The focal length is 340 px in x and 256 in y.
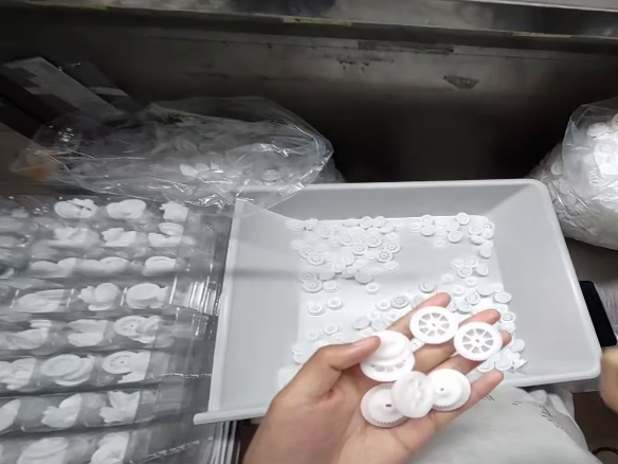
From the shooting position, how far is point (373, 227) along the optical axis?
1.962 feet

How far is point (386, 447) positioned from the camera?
0.504ft

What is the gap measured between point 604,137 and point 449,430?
0.47 m

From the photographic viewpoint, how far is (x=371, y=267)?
1.833ft

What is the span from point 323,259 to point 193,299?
184 mm

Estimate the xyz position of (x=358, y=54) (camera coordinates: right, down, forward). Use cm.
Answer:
(6.8, -29.6, 49.4)

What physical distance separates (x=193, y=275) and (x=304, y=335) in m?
0.17

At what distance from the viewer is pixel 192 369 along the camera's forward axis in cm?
47.5

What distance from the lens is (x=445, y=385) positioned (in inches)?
6.11

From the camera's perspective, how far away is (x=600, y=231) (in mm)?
400

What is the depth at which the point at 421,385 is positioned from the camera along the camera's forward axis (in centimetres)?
15.6

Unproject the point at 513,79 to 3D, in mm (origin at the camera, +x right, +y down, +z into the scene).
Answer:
(291, -309, 483)

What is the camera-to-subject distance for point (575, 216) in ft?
1.41

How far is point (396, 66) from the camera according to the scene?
19.37 inches

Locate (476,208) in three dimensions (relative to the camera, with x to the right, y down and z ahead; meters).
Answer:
(0.282, -0.064, 0.570)

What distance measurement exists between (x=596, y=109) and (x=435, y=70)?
22.9 cm
